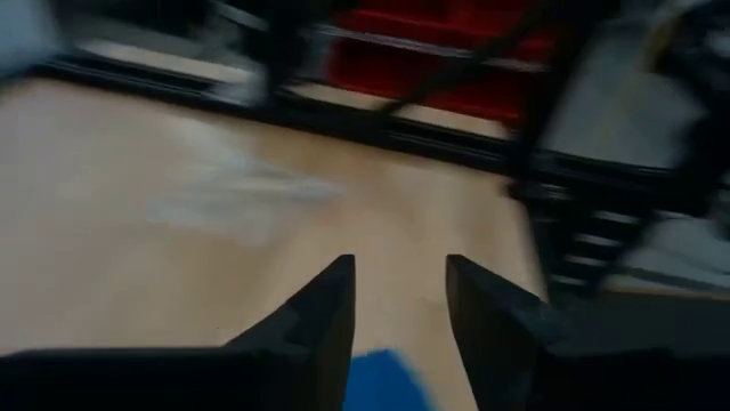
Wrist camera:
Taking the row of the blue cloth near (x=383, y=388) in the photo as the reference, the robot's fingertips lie above it.
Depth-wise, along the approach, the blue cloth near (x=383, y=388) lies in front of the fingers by 10.6 centimeters.
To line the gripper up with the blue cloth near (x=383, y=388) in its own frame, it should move 0.1 centimeters to the right and 15.5 centimeters down.
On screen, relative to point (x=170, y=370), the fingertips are higher.
